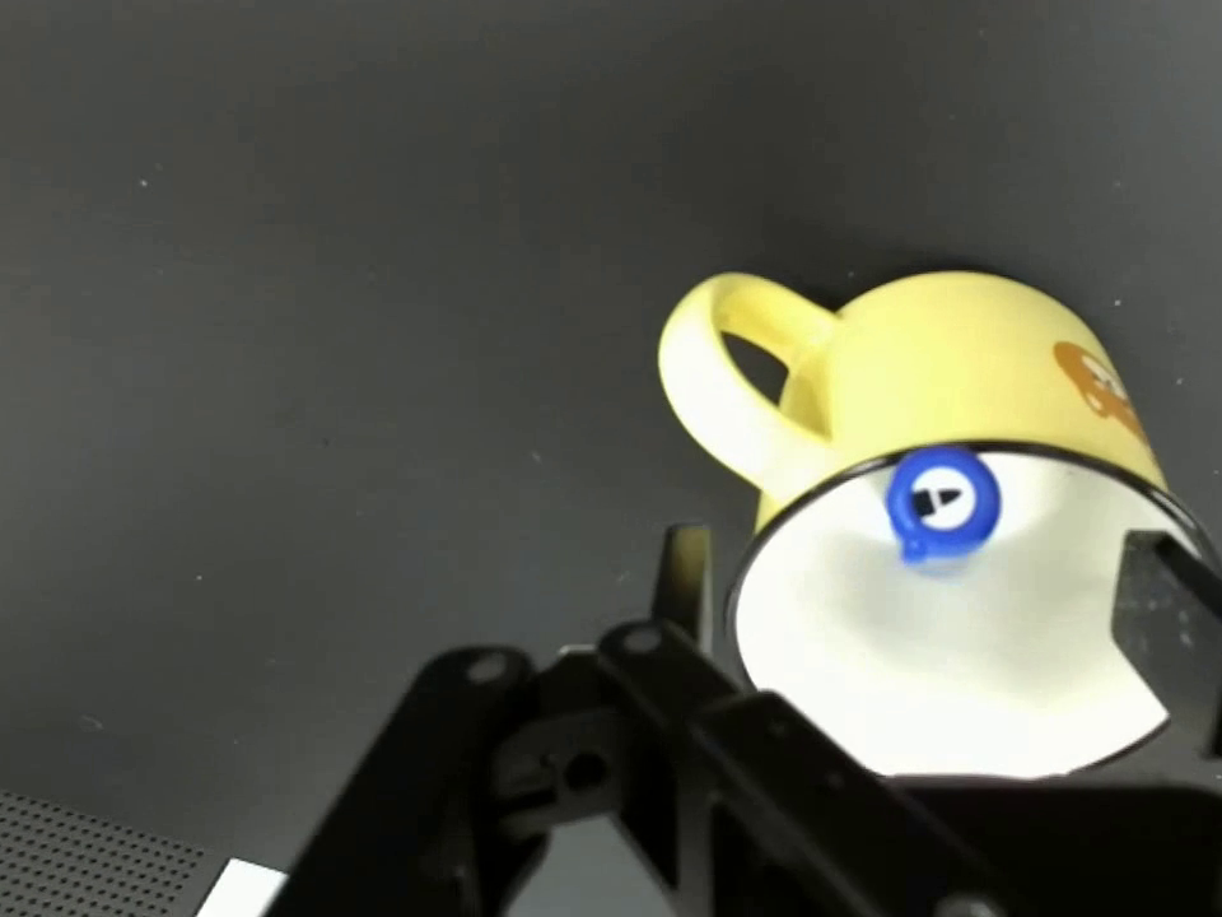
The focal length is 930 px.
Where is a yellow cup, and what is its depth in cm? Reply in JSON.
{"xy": [955, 361], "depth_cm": 18.6}
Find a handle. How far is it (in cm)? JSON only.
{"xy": [763, 443], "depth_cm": 17.9}
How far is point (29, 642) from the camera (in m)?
0.362
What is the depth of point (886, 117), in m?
0.209
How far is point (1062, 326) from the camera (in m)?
0.211
